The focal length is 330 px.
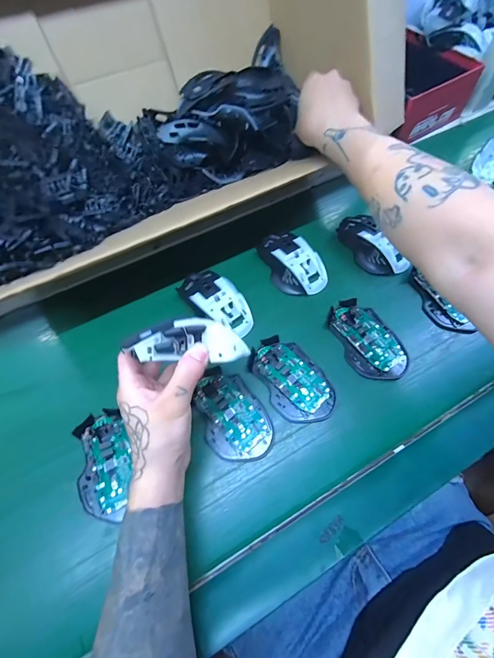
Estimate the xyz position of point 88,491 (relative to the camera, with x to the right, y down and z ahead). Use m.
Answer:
(-0.167, 0.173, 0.347)

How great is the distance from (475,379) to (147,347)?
38.5 cm

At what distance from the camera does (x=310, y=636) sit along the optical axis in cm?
38.2

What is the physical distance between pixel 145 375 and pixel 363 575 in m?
0.360

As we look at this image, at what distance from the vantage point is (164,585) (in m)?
0.256

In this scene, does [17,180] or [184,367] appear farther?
[17,180]

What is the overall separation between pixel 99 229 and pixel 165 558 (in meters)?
0.364

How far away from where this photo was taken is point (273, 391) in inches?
15.61

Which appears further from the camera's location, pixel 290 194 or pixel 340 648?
pixel 290 194

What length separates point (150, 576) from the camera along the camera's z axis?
0.821ft

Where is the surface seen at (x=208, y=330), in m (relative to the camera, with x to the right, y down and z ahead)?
(-0.034, 0.002, 0.294)

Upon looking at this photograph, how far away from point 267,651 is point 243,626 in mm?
141

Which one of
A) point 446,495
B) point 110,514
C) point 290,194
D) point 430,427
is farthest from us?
point 290,194

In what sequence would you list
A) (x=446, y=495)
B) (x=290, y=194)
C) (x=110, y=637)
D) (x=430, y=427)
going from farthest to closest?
(x=290, y=194) > (x=446, y=495) > (x=430, y=427) > (x=110, y=637)

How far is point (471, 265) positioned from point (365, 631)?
0.411 meters

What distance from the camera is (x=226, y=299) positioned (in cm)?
43.0

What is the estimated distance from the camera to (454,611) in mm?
245

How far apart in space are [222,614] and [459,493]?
36.9 cm

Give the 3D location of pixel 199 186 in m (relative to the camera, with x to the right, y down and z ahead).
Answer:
(-0.070, -0.212, 0.501)

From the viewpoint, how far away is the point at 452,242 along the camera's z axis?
0.903 ft

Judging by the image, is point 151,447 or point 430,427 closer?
point 151,447

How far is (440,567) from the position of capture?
40.7 cm

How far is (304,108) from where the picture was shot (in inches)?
16.35
